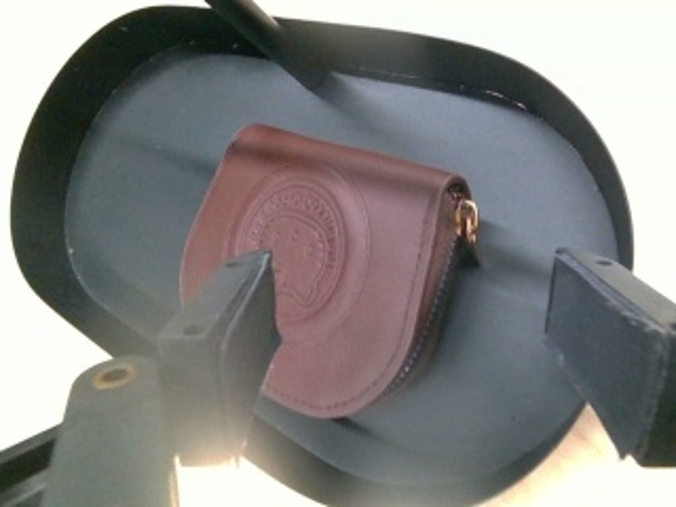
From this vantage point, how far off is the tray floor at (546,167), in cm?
It's about 15.1 cm away.

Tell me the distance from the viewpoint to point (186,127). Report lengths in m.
About 0.243 m from the camera.

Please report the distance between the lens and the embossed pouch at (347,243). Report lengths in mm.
It's 136 mm away.

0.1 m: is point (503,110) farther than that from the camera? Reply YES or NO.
YES

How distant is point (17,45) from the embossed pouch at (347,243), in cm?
They're about 35.4 cm apart.

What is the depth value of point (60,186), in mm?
I'd estimate 276 mm.

